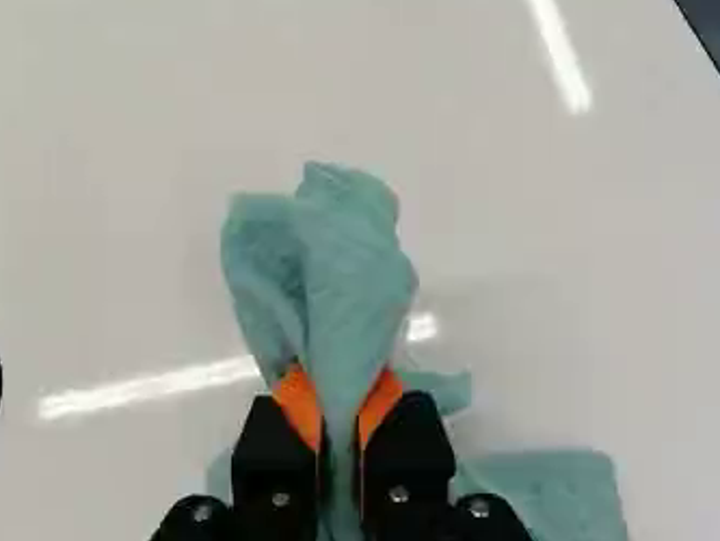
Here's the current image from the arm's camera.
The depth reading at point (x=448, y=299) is 28.4 centimetres.
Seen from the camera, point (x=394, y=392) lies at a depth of 14.9 centimetres.
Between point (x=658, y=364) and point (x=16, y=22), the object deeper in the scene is point (x=16, y=22).
